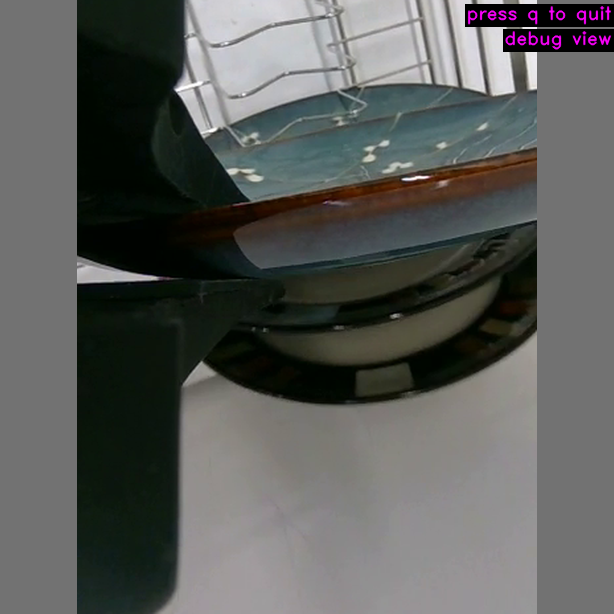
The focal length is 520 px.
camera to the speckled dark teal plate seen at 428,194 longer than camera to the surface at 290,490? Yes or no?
no
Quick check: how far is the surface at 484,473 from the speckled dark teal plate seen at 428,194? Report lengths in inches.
8.9 inches
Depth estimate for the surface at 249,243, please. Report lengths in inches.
3.8 inches
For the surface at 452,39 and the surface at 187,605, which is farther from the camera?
the surface at 452,39
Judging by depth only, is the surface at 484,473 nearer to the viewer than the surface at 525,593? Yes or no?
no
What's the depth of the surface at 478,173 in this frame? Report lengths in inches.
3.4 inches
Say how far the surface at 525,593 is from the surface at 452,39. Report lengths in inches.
14.5 inches
